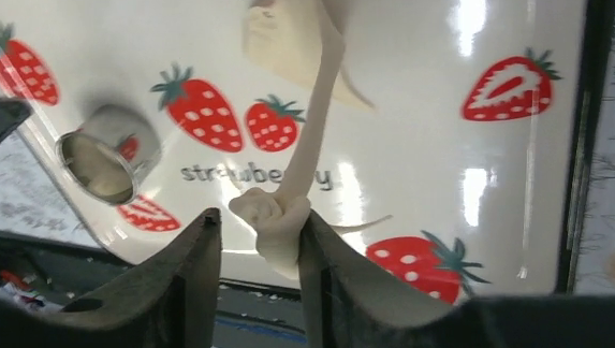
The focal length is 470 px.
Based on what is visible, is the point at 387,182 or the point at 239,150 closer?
the point at 387,182

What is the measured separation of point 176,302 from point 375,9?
0.508 ft

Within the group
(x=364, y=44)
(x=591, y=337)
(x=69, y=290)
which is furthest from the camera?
(x=69, y=290)

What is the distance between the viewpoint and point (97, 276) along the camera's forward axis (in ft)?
1.616

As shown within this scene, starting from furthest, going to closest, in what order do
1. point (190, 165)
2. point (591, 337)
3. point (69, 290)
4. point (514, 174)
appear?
point (69, 290) → point (190, 165) → point (514, 174) → point (591, 337)

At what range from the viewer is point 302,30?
0.700 feet

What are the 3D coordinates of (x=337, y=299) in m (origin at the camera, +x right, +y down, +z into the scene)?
(0.006, 0.024, 0.093)

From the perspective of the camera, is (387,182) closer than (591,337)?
No

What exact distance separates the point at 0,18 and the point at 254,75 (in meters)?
0.174

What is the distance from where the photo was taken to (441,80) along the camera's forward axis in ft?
0.703

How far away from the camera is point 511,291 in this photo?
0.960 feet

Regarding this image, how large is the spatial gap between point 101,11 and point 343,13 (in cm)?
13.7

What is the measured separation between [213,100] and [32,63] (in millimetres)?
134

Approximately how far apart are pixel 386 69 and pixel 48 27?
0.665 feet

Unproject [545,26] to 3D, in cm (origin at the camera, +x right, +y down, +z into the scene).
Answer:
(9.2, -5.7, 18.7)

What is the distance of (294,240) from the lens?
13.8cm

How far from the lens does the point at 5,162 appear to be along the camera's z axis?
39.4 centimetres

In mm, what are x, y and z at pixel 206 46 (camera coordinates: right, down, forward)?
(-54, -67, 240)

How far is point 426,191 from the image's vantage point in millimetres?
262

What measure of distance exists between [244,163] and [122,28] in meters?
0.107

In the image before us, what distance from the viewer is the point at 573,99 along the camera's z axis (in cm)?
20.2

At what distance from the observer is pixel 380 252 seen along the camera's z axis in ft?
1.015

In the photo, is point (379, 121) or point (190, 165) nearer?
point (379, 121)
